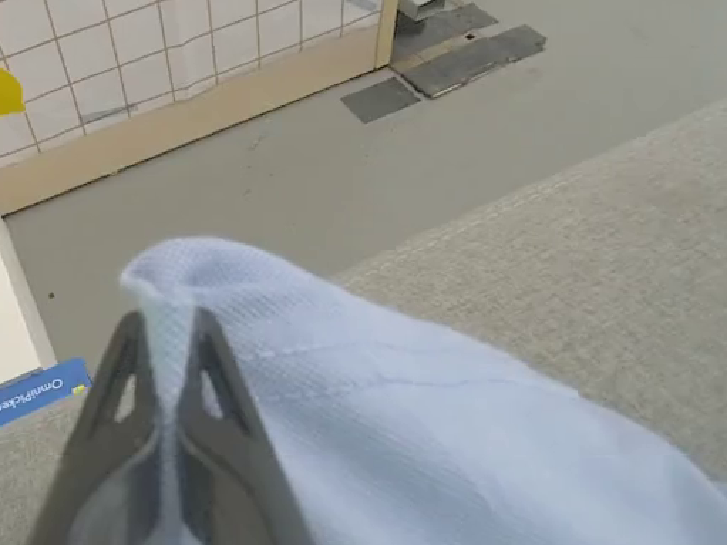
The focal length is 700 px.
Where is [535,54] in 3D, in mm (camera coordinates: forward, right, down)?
(885, 186, -248)

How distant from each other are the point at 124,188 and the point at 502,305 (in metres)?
0.578

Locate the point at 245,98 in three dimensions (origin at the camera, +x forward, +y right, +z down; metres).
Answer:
(0.753, -0.125, -0.189)

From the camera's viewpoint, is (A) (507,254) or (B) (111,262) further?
(B) (111,262)

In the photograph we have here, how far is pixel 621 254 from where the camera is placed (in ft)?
0.791

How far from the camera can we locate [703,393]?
206 mm

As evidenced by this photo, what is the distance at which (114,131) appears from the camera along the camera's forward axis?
0.674 m

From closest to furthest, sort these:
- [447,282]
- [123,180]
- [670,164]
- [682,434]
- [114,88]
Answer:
[682,434]
[447,282]
[670,164]
[114,88]
[123,180]

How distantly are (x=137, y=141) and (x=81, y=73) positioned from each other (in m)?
0.112

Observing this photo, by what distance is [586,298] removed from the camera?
0.745 feet

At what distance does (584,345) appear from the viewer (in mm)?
215

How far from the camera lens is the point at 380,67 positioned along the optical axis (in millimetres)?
851

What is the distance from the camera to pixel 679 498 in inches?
6.95

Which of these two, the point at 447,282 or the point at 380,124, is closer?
the point at 447,282

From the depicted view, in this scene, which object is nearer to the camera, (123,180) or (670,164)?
(670,164)

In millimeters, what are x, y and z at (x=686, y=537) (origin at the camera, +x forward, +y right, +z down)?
(172, 67, 57)

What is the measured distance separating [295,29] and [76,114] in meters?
0.242

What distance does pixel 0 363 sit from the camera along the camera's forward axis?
41.8cm

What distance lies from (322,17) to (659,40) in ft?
1.325

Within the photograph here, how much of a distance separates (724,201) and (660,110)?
2.052 feet

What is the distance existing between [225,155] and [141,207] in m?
0.111

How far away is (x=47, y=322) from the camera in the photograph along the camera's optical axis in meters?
0.612

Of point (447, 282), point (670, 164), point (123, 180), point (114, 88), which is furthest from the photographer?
point (123, 180)
